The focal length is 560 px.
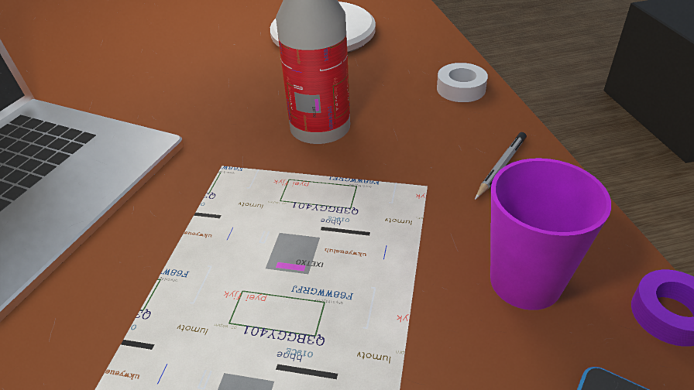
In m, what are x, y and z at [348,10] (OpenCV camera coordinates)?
(0.003, -0.264, 0.797)

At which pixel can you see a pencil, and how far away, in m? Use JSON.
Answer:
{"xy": [501, 162], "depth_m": 0.546}

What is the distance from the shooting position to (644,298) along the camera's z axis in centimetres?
40.8

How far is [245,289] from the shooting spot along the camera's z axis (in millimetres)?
452

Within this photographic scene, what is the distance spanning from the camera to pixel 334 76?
54.7 centimetres

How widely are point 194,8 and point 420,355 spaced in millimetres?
681

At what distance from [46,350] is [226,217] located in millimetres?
178

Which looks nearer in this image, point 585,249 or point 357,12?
point 585,249

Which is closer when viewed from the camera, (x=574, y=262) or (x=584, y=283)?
(x=574, y=262)

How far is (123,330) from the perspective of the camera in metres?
0.43

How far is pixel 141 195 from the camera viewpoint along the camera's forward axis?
1.783 feet

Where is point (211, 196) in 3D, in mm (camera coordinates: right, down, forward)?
(-131, 1, 538)

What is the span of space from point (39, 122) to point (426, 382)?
1.670ft

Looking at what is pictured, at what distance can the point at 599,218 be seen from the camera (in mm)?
379

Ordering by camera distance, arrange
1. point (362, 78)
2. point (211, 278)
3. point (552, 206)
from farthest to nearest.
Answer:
point (362, 78) > point (211, 278) > point (552, 206)

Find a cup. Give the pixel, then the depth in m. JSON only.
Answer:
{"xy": [545, 205], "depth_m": 0.430}

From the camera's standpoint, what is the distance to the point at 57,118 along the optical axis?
0.63m

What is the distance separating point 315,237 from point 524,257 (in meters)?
0.19

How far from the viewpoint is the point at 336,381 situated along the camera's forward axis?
38.8 centimetres
